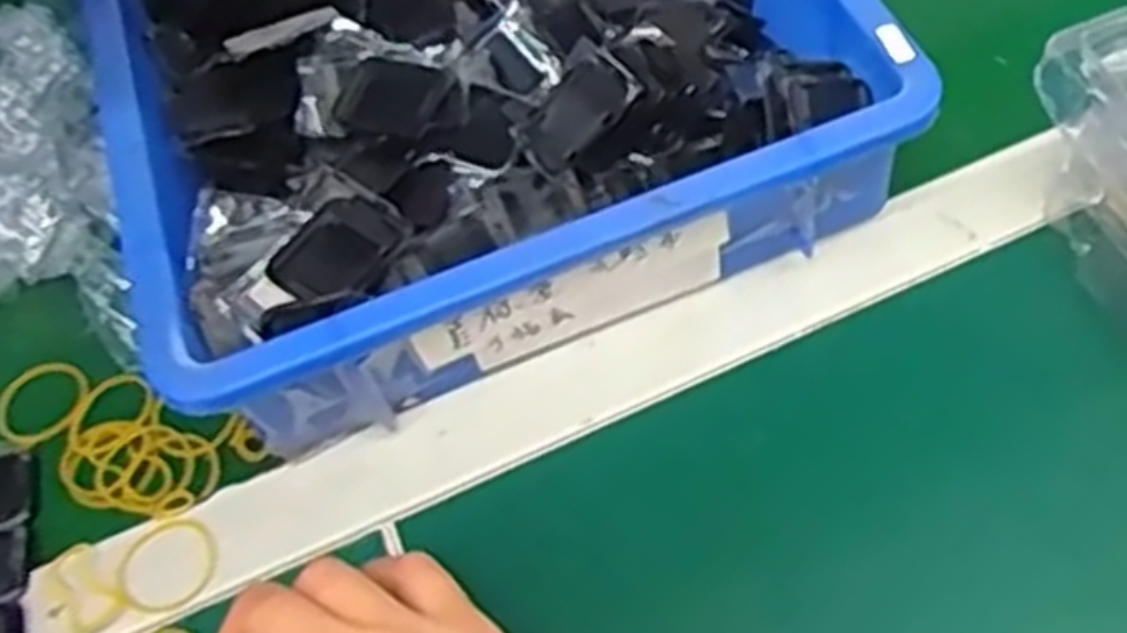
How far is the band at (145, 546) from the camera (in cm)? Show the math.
Endpoints: (114, 570), (217, 570)
Real span ≈ 3.6 cm
Apparent span = 217 - 114 = 103 px
Focal length ≈ 1230 px
Depth = focal length × real span / apparent span = 1230 × 3.6 / 103 = 43.0 cm
